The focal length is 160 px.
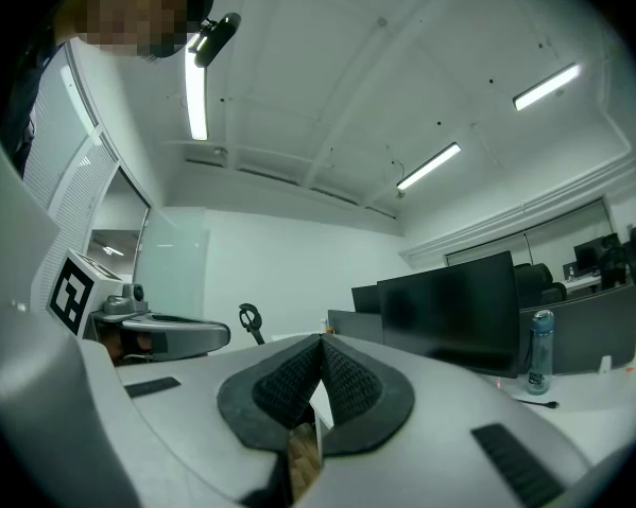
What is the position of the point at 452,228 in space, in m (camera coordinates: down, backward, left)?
(-0.527, -2.671, -2.752)

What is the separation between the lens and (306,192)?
3097 millimetres

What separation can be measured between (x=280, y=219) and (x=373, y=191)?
2197 mm

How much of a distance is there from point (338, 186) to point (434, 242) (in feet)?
7.958

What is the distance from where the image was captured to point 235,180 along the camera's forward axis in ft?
8.490

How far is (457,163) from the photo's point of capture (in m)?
2.278

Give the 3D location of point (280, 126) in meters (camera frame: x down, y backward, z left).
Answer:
(-1.943, -2.037, 0.572)

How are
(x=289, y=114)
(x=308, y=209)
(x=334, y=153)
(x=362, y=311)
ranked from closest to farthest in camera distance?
(x=362, y=311)
(x=289, y=114)
(x=334, y=153)
(x=308, y=209)

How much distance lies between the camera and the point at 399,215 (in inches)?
157.99

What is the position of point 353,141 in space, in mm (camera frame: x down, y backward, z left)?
(-1866, -2301, -573)

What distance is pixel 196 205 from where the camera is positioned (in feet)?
7.129

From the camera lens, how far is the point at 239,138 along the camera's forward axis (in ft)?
7.079

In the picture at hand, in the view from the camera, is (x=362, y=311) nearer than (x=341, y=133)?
Yes

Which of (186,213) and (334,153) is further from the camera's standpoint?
(334,153)

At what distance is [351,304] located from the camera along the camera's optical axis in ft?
8.829

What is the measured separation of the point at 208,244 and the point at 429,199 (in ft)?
14.580

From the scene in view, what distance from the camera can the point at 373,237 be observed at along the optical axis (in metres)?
3.482

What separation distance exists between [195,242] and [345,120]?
2.724 m

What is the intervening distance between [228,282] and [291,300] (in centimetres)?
93.6

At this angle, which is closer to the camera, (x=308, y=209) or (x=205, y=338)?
(x=205, y=338)

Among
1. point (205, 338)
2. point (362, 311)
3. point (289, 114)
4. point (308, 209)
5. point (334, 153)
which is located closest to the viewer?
point (205, 338)

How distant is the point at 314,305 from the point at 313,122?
2.808 m

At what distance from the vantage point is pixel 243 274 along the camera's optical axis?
2173 mm
